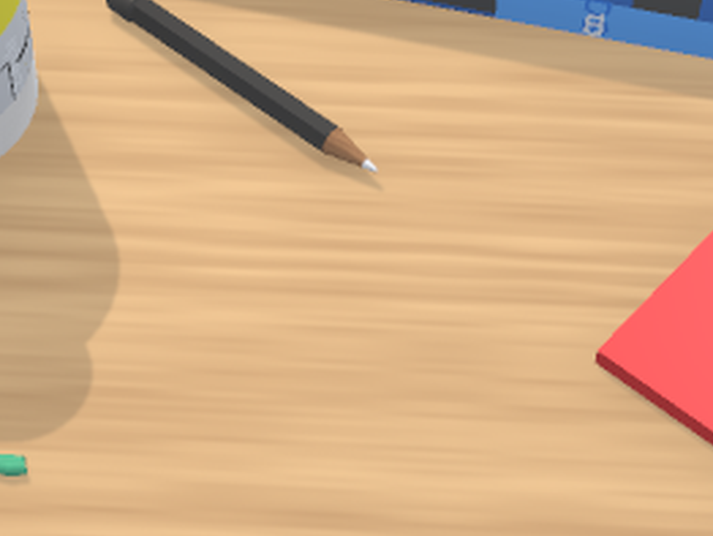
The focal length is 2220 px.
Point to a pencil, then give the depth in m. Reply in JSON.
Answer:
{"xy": [235, 74], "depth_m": 0.567}

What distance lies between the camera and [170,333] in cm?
53.1

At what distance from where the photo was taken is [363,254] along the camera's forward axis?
545 millimetres

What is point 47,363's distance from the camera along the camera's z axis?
526mm

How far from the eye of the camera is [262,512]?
0.504 metres
